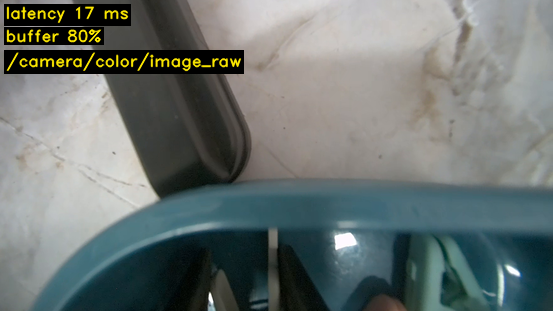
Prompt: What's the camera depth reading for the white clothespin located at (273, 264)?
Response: Close to 8.8 centimetres.

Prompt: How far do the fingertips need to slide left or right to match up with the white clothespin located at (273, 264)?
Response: It comes to 1.1 centimetres right.

